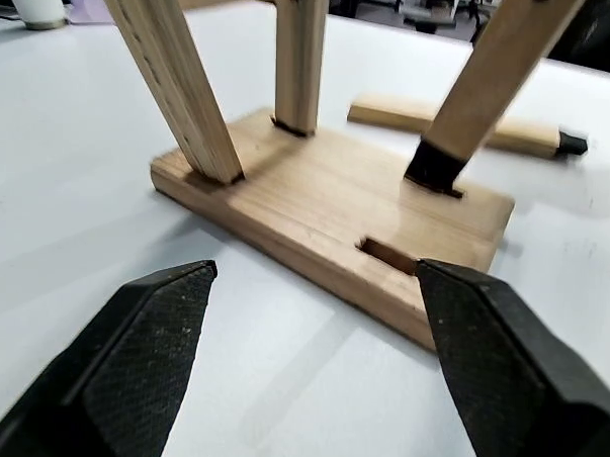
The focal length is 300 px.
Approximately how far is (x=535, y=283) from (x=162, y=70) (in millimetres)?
254

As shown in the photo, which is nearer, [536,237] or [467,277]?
[467,277]

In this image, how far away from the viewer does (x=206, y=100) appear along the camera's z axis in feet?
0.583

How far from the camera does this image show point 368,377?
150 millimetres

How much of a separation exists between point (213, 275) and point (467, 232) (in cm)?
16.6

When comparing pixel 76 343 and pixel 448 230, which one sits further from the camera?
pixel 448 230

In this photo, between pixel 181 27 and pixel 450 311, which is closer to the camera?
pixel 450 311

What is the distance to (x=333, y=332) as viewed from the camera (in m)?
0.165

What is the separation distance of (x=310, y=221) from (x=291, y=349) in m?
0.077

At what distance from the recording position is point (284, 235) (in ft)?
0.597

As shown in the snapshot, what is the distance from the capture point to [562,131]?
0.308 metres

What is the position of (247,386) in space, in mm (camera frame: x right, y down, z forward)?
(-28, 76, 143)

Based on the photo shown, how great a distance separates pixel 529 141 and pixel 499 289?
0.315 m

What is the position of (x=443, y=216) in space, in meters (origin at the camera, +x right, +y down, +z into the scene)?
(0.093, -0.008, 0.206)

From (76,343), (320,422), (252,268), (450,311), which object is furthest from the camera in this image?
(252,268)

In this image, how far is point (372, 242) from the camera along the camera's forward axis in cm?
18.6

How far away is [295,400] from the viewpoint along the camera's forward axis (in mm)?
140

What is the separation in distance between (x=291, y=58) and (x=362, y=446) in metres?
0.247

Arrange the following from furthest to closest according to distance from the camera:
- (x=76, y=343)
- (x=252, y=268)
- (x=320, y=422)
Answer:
1. (x=252, y=268)
2. (x=320, y=422)
3. (x=76, y=343)

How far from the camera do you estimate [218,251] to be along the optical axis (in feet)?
0.667

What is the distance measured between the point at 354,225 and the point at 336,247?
0.077 ft

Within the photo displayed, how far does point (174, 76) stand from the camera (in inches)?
6.36

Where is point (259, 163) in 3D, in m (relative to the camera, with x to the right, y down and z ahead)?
(-0.035, -0.049, 0.236)
